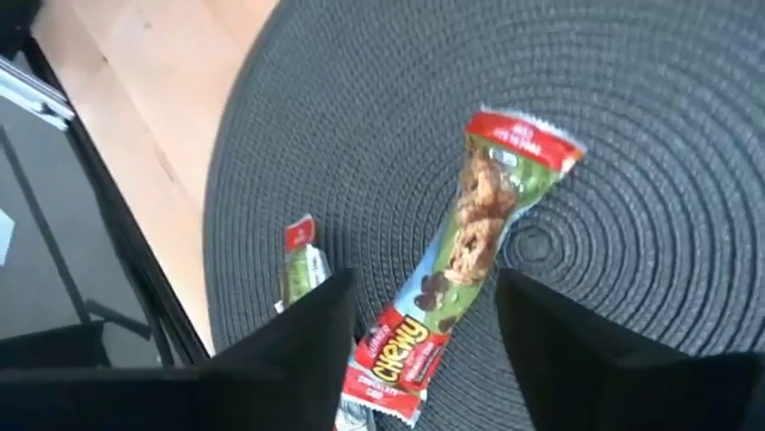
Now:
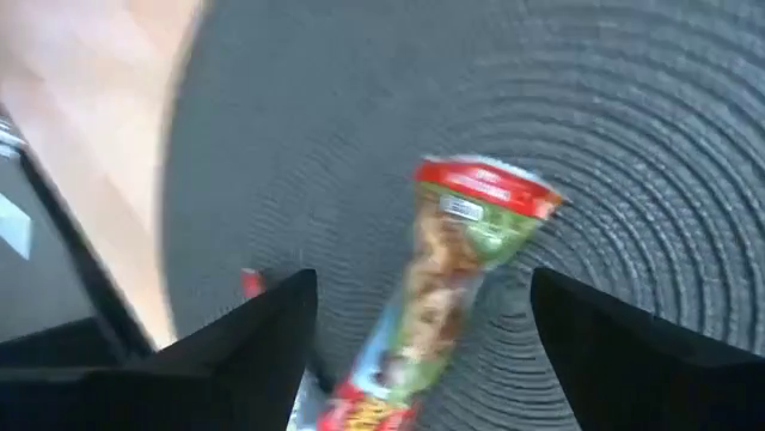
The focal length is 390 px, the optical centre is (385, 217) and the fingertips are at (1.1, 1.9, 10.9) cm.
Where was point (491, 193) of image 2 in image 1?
[525, 147]
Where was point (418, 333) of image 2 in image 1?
[458, 259]
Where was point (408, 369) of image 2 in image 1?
[447, 291]
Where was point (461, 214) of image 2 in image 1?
[501, 160]
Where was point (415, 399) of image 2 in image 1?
[447, 326]
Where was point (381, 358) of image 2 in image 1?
[424, 282]
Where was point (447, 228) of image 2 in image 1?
[488, 167]
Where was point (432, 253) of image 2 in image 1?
[477, 186]
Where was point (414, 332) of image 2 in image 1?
[457, 255]
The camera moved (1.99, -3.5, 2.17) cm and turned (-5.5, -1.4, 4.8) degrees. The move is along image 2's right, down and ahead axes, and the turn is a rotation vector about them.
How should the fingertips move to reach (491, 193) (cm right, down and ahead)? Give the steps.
Match in image 1: (525, 147)
Lens distortion: small
With the camera's turn undone = (525, 147) rotated by (5.5, 1.4, -4.8) degrees = (531, 94)
Shift in y = 94 − 193 = -99 px
Pixels from centre = 94 − 217 = -123 px
Depth = (focal length × move down − pixels from centre × move ahead) / shift = (390 × (-3.5) − (-123) × 2.17) / (-99) = (-1365 − (-266.91)) / (-99) = -1098.09 / (-99) = 11.1 cm
Right of the camera = (x − centre x) × depth / focal length = (491 − 385) × 11.1 / 390 = 3.0 cm
Down from the camera = (y − centre y) × depth / focal length = (193 − 217) × 11.1 / 390 = -0.7 cm
Offset = (right, down, depth) − fingertips = (3.0, -0.7, 11.1) − (1.1, 1.9, 10.9) = (1.9, -2.6, 0.2) cm
Is that point where the fingertips would close? no
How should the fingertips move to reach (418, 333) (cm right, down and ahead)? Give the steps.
Match in image 1: (458, 259)
Lens distortion: small
With the camera's turn undone = (458, 259) rotated by (5.5, 1.4, -4.8) degrees = (469, 215)
Shift in y = 215 − 333 = -118 px
Pixels from centre = 215 − 217 = -2 px
Depth = (focal length × move down − pixels from centre × move ahead) / shift = (390 × (-3.5) − (-2) × 2.17) / (-118) = (-1365 − (-4.34)) / (-118) = -1360.66 / (-118) = 11.5 cm
Right of the camera = (x − centre x) × depth / focal length = (418 − 385) × 11.5 / 390 = 1.0 cm
Down from the camera = (y − centre y) × depth / focal length = (333 − 217) × 11.5 / 390 = 3.4 cm
Offset = (right, down, depth) − fingertips = (1.0, 3.4, 11.5) − (1.1, 1.9, 10.9) = (-0.1, 1.5, 0.6) cm
Is that point where the fingertips would close? maybe
